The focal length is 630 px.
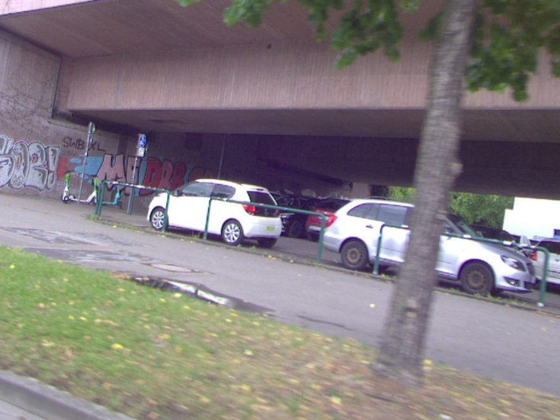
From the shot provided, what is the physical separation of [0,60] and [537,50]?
20.2 meters

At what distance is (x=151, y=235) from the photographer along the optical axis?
14670 mm

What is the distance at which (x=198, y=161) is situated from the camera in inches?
1210

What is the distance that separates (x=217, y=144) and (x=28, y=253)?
23.5 meters

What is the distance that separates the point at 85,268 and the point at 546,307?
815cm

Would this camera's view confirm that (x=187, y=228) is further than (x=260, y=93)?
No

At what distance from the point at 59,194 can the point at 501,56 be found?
69.7 feet

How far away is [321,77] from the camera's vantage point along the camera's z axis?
1789 centimetres

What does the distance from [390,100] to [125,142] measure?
13.9m

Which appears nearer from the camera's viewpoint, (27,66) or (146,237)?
(146,237)

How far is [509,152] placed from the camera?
85.2 ft

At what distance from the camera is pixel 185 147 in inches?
1174

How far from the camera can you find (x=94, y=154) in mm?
25538

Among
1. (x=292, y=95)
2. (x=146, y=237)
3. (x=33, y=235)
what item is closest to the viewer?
(x=33, y=235)

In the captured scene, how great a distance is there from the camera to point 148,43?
68.0 ft

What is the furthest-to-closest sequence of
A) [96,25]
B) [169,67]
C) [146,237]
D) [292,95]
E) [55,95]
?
[55,95] > [169,67] > [96,25] > [292,95] > [146,237]

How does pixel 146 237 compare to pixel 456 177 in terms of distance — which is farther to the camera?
pixel 146 237

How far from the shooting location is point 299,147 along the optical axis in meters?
32.8

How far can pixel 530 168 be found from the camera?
1003 inches

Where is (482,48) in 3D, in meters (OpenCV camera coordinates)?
(1.76, -1.35, 5.54)

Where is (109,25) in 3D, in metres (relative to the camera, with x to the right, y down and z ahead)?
(-5.42, -5.64, 19.59)

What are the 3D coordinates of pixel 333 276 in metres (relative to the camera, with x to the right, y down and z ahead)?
(0.97, 1.15, 11.66)

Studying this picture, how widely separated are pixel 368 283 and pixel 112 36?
13580mm
